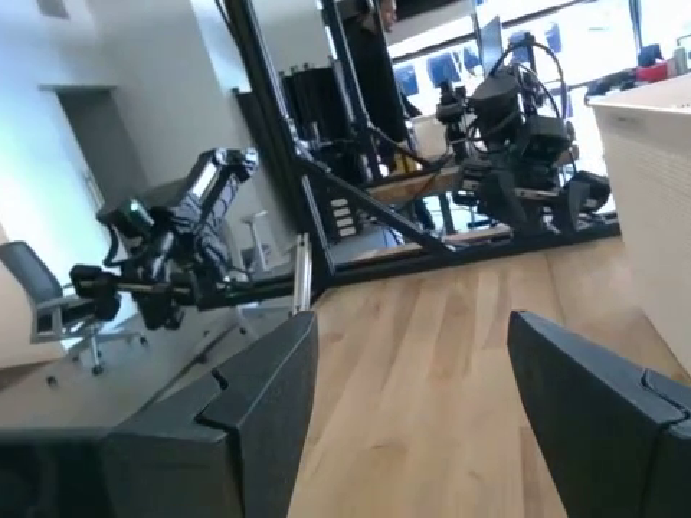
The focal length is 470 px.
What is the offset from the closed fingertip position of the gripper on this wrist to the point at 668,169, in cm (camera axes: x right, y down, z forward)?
(17.4, -7.3, 15.6)

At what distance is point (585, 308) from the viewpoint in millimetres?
495

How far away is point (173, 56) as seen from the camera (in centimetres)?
447.0

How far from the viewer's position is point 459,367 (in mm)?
464

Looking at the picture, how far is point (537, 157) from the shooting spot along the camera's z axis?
21.19 inches

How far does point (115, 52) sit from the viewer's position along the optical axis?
457.7cm

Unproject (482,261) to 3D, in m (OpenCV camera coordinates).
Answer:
(0.224, 0.003, 0.747)

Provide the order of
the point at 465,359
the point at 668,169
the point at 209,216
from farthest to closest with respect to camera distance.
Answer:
the point at 209,216 → the point at 465,359 → the point at 668,169

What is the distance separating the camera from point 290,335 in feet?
0.298

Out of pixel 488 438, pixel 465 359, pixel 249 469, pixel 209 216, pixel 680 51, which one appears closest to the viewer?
pixel 249 469

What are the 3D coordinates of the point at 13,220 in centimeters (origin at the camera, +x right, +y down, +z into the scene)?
(-251.2, -29.0, 372.7)

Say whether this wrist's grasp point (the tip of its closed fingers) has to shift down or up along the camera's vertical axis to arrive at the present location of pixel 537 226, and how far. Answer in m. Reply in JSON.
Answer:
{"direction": "up", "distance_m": 0.069}

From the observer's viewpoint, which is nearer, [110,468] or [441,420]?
[110,468]

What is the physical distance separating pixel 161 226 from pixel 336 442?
0.593m

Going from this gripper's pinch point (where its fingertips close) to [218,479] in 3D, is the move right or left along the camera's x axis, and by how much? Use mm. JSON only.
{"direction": "left", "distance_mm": 33}

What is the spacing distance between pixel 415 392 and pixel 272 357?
1.288 ft

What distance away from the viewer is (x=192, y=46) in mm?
4413

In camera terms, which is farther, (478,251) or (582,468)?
(478,251)

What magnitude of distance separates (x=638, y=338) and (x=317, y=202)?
563 millimetres

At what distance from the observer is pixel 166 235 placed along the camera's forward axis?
2.829ft

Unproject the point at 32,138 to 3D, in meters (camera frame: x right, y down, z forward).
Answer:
(-2.532, -0.976, 3.972)

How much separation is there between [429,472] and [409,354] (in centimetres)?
19.2

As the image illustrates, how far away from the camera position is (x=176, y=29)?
4400mm

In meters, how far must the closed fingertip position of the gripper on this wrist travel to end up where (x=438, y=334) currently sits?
0.456

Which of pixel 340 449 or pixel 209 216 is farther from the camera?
pixel 209 216

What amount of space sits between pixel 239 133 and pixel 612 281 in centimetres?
438.0

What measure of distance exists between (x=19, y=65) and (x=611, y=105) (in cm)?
481.8
